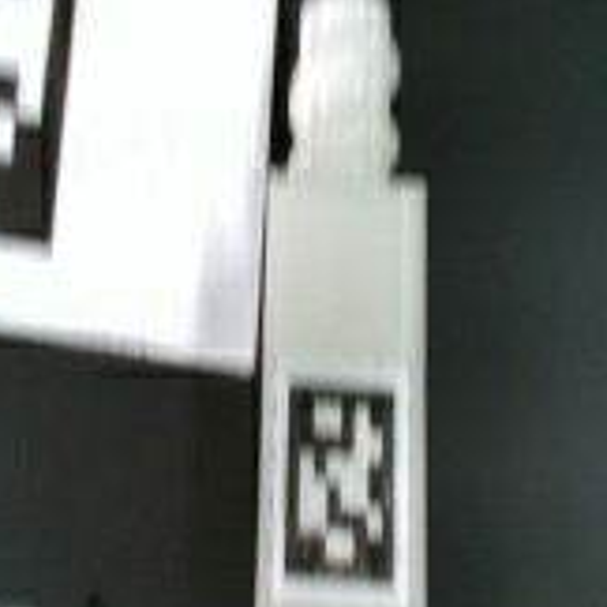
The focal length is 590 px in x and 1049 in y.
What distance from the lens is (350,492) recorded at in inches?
4.15

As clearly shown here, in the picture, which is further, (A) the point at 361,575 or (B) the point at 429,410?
(B) the point at 429,410

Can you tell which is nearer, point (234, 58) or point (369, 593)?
point (369, 593)

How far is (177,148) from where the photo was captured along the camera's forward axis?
0.14 meters

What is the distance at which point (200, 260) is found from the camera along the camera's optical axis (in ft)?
0.46

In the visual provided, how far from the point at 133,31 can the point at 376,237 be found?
7.4cm

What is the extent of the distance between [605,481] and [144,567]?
0.346 ft

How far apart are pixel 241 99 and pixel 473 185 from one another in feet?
0.19

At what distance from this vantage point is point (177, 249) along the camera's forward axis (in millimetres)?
142

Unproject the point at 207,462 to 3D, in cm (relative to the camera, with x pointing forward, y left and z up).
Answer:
(13.5, 2.2, -2.1)

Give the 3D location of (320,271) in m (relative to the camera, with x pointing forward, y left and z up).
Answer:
(0.111, -0.003, 0.003)

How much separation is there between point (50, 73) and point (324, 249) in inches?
3.11

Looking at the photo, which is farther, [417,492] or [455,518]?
[455,518]

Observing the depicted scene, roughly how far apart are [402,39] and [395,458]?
0.224 feet

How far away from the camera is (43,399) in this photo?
13.7cm

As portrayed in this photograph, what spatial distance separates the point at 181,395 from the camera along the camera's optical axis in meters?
0.14

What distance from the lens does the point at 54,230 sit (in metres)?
0.14

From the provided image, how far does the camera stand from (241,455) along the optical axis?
13.5 centimetres

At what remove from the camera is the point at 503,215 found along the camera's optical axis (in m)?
0.14

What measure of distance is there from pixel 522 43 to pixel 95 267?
0.11 m

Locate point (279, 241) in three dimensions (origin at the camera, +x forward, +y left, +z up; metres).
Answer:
(0.111, 0.005, 0.007)
